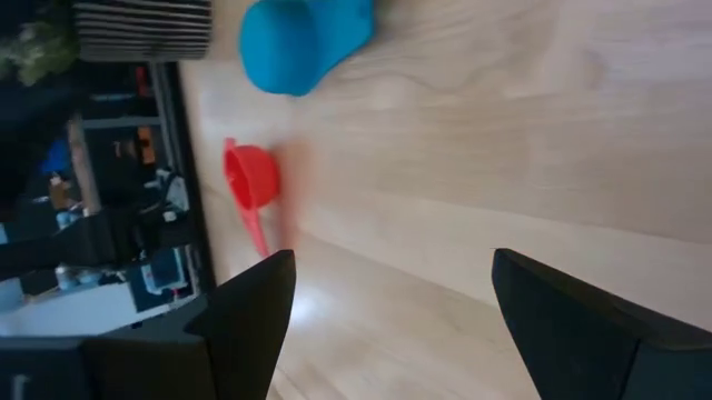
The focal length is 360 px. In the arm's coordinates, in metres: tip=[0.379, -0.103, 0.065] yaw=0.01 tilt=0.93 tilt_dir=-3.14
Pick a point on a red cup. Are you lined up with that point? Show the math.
Red cup: pixel (250, 177)
Going straight down, the gripper lands at: (519, 212)
Gap right in the image: about -0.208 m
Gap up in the image: about -0.027 m (as if seen from straight overhead; perspective puts the point's pixel above the landing spot)
Image right, in the arm's axes = (cos(yaw), sin(yaw)) = (cos(0.01), sin(0.01)) = (1.000, 0.010)
Image up, in the arm's axes = (-sin(yaw), cos(yaw)) = (-0.010, 1.000)
Move = gap right * image right + gap up * image up = -0.208 * (1.000, 0.010) + (-0.027) * (-0.010, 1.000) = (-0.208, -0.029) m
Goal = tip + move = (0.379, -0.103) + (-0.208, -0.029) = (0.171, -0.132) m
Distance to move = sqrt((-0.208)^2 + (-0.029)^2) = 0.210 m
Lined up (within 0.02 m)? 0.210 >= 0.02, so no
